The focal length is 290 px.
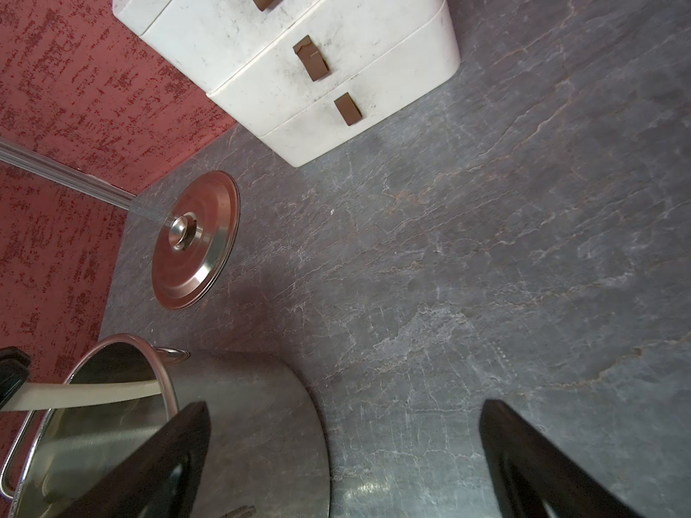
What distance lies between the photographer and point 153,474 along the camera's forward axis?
70 millimetres

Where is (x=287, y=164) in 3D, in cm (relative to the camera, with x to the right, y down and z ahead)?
(-9.5, -14.5, 47.2)

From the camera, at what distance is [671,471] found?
187mm

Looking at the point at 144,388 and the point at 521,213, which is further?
the point at 521,213

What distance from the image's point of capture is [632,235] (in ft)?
0.742

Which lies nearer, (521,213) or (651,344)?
(651,344)

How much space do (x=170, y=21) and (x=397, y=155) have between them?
263 millimetres

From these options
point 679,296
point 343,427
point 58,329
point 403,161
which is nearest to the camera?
point 679,296

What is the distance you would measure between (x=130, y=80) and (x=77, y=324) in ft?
1.741

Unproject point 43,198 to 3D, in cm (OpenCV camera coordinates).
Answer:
(-71.8, -13.4, 67.3)

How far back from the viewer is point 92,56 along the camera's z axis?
0.487 m

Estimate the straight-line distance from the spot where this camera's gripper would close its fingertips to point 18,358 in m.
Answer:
0.202

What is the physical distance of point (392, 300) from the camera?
1.031ft

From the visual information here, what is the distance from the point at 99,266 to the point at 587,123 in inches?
38.86

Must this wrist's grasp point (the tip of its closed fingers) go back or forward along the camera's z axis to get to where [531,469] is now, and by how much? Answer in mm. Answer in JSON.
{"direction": "back", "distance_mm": 24}

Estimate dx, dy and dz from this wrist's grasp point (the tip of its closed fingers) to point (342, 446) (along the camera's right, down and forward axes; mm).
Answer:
(-2, 129, 204)

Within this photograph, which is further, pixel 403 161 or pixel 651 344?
pixel 403 161

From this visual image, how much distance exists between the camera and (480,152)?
0.306 metres

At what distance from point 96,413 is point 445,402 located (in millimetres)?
369

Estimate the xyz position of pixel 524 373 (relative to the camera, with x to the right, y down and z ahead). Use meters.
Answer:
(0.144, 0.085, 0.238)

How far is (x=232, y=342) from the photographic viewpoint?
1.398 ft

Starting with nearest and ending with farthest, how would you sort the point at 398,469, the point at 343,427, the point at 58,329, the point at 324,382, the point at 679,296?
the point at 679,296, the point at 398,469, the point at 343,427, the point at 324,382, the point at 58,329

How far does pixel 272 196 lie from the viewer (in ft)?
1.539

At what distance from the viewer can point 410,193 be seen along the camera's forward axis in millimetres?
338

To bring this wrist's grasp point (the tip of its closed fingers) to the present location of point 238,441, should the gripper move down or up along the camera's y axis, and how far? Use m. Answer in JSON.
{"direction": "down", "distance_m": 0.073}

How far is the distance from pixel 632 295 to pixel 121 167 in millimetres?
969

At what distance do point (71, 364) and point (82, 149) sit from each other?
0.464 m
